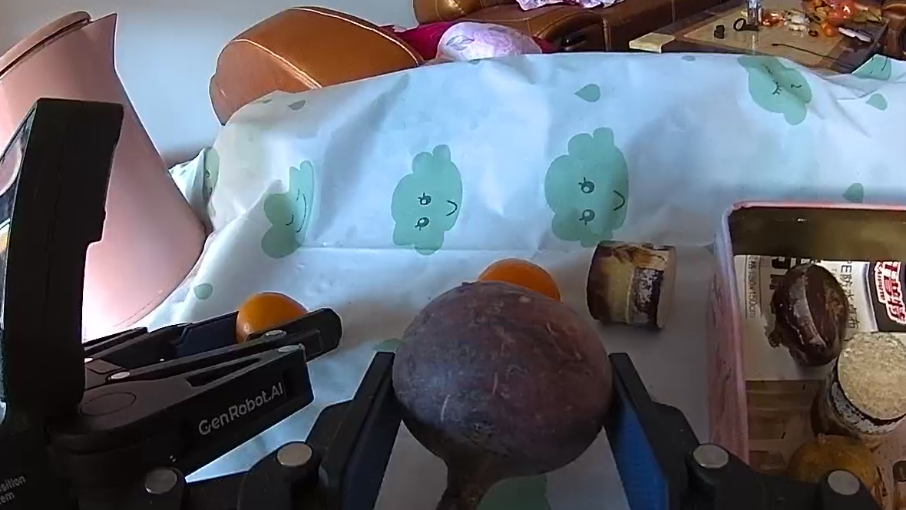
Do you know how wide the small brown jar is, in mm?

33 mm

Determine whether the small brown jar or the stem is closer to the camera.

the stem

